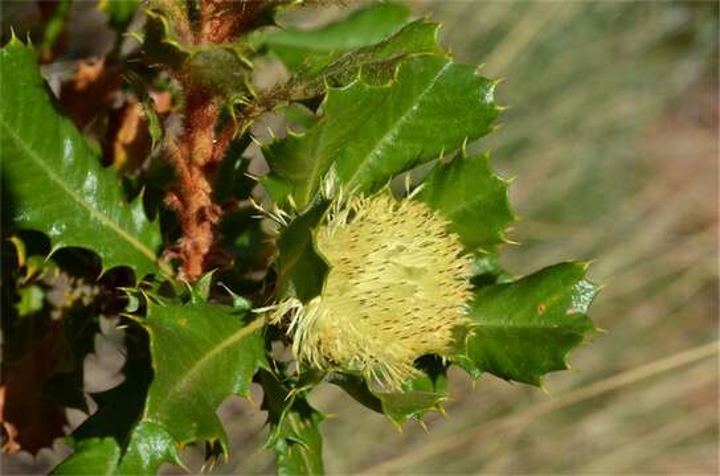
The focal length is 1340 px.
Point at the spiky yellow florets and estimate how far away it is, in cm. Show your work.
Location: (383, 290)
Edge pixels: (344, 368), (425, 205)
Apparent size = √((425 - 344)² + (368 - 205)²) = 182 px
Physical size ≈ 3.7 cm
Distance from the camera = focal length × physical size / apparent size = 1340 × 3.7 / 182 = 27.2 cm
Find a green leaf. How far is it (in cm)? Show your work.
Location: (383, 130)
Edge pixels: (264, 183), (491, 82)
Apparent size = √((491 - 264)² + (183 - 82)²) = 248 px
Physical size ≈ 5.5 cm
Distance from the camera = focal length × physical size / apparent size = 1340 × 5.5 / 248 = 29.7 cm
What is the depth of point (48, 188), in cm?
28.7
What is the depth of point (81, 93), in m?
0.361
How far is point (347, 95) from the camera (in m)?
0.265
